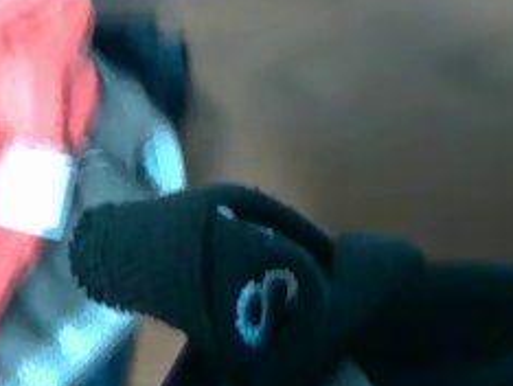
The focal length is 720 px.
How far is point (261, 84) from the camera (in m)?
0.457
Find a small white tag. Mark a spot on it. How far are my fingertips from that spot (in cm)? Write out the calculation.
Where the fingertips would meet: pixel (259, 342), depth ≈ 9.5 cm
Small white tag: pixel (29, 185), depth ≈ 31.4 cm
Ahead = object depth − fingertip depth = 31.4 − 9.5 = 21.9 cm
Right of the fingertips ≈ -10.4 cm
Down from the fingertips ≈ 0.8 cm
Distance = √(ahead² + right² + down²) = √(21.9² + (-10.4)² + 0.8²) = 24.3 cm
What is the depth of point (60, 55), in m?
0.331
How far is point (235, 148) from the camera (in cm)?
43.6
